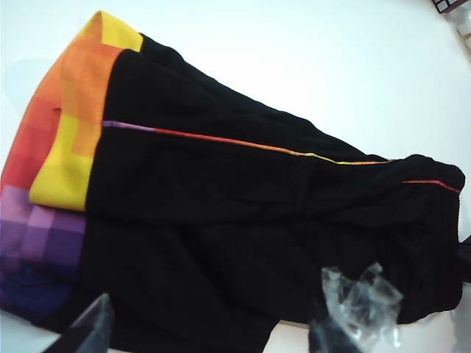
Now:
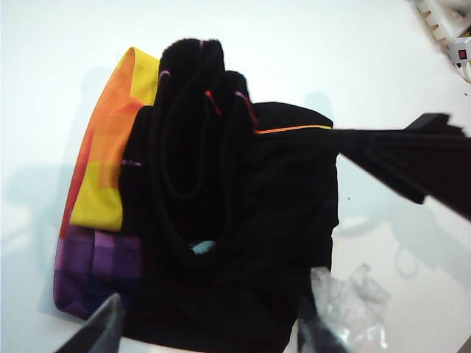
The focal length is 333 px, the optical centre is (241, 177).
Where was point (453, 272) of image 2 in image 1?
out of view
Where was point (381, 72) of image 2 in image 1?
[421, 95]
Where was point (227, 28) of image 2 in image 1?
[269, 46]
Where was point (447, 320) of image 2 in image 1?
out of view
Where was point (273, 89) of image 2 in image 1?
[312, 109]
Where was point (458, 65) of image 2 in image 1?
out of view
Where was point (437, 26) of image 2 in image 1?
out of view
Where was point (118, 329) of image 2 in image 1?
on the gripper
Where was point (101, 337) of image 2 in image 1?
on the gripper
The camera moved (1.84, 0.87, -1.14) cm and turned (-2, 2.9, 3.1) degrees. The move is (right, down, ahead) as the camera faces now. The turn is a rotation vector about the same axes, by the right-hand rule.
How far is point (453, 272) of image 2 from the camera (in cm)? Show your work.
Same point in image 1: out of view, so can't triangulate
Estimated depth ≈ 48.7 cm
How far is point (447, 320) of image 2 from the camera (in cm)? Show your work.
Same point in image 1: out of view, so can't triangulate
Estimated depth ≈ 44.6 cm
